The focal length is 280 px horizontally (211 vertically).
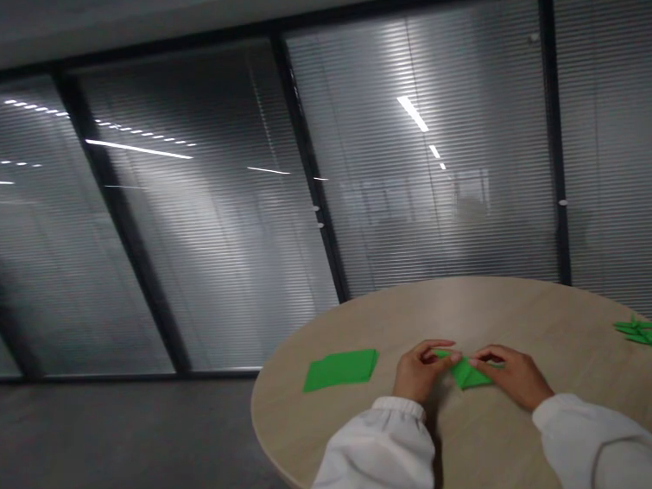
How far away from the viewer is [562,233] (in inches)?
37.20

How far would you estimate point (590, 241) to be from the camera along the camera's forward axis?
0.900 metres

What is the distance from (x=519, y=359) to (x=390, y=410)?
0.189 metres

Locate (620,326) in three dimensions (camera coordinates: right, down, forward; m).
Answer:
(0.586, 0.235, 0.403)

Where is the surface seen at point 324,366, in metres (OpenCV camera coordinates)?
(0.002, 0.320, 0.596)

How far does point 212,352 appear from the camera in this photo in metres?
2.423

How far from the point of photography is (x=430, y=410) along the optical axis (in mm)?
390

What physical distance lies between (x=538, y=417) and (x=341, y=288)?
49.14 inches

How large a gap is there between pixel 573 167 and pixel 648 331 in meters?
0.952

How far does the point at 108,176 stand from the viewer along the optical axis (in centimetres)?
188.9

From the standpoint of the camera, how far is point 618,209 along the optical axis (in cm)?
81.9

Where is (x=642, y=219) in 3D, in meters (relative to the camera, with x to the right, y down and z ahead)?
(1.292, -0.143, 0.778)

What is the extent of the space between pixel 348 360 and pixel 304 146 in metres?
1.181

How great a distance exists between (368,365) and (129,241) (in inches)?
72.47

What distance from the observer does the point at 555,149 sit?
0.869 metres

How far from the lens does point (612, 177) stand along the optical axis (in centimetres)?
80.7

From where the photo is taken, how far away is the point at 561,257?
3.181 feet

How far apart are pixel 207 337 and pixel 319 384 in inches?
79.99
